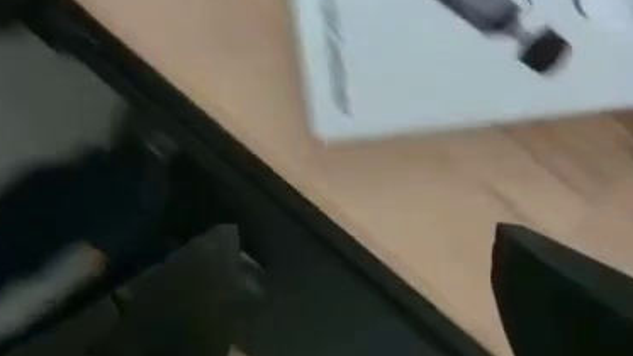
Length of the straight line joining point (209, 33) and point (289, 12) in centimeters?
3.6cm
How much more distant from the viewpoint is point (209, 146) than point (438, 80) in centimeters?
5.3cm
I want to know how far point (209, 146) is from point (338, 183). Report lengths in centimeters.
5.9cm
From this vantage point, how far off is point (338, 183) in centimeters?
22.5cm
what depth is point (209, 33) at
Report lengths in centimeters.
22.6cm
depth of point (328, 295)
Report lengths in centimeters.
23.9cm
